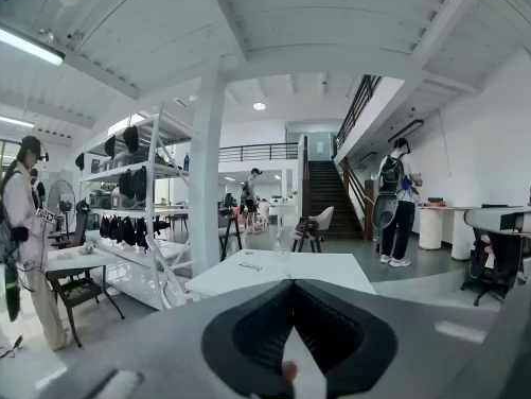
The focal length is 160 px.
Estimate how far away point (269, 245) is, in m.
3.035
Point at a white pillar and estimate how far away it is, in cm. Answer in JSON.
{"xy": [205, 252], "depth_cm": 145.1}
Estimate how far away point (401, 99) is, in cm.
181.6
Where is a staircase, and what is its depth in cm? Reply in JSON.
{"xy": [326, 191], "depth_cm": 500.3}
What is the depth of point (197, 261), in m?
1.461
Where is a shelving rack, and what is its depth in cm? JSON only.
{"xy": [157, 125], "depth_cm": 104.4}
